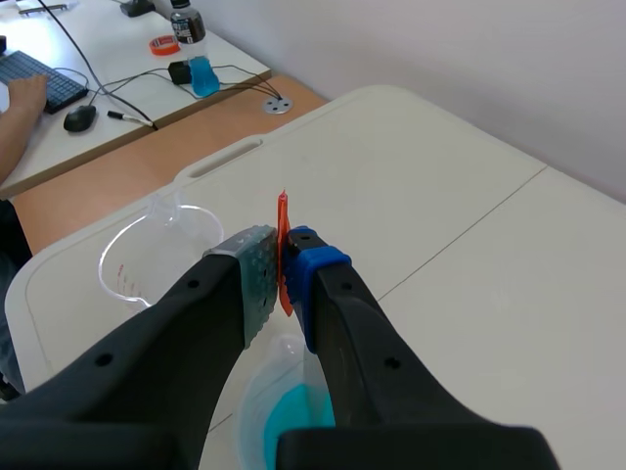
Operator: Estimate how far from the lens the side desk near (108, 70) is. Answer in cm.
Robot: 108.6 centimeters.
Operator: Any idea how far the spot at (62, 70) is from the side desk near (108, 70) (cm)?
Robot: 14.9 centimeters.
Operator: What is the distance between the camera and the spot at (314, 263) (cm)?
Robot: 10.1 centimeters.
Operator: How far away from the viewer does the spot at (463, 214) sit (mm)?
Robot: 401 millimeters.
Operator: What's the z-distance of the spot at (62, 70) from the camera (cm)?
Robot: 110.6 centimeters.
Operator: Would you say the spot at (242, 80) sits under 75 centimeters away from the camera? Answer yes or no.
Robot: No.
